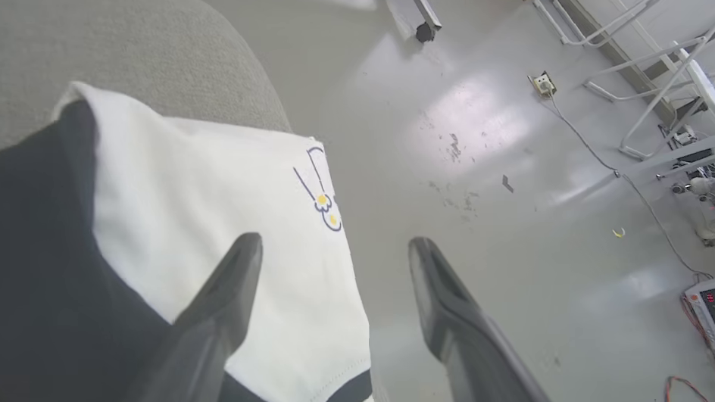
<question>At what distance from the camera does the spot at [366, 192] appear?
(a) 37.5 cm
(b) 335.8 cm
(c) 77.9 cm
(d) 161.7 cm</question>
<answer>(c) 77.9 cm</answer>
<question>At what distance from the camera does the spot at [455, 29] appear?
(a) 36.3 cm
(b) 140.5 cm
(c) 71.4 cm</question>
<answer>(b) 140.5 cm</answer>
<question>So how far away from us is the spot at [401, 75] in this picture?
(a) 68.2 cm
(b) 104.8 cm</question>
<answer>(b) 104.8 cm</answer>
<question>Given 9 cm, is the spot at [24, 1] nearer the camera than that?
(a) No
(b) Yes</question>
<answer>(a) No</answer>
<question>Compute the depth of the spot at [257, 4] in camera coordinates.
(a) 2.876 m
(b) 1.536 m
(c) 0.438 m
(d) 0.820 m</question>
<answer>(d) 0.820 m</answer>
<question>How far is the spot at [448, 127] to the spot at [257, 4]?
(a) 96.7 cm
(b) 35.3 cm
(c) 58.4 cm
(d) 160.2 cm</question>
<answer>(c) 58.4 cm</answer>
